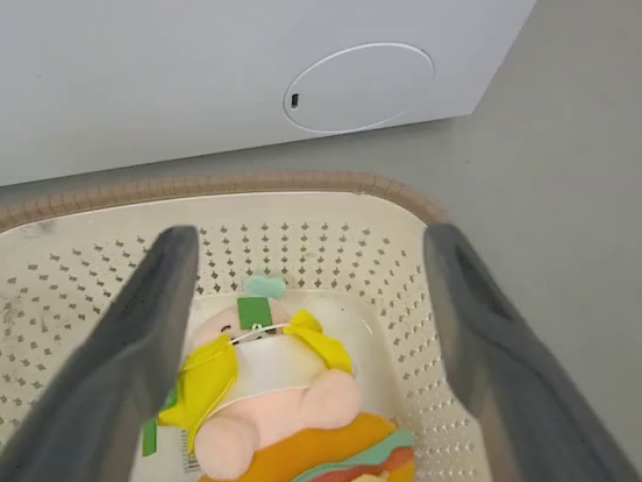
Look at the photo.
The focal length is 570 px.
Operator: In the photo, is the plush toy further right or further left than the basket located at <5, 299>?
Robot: right
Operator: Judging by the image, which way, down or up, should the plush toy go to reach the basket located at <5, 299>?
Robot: up
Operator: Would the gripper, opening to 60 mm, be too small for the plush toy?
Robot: yes
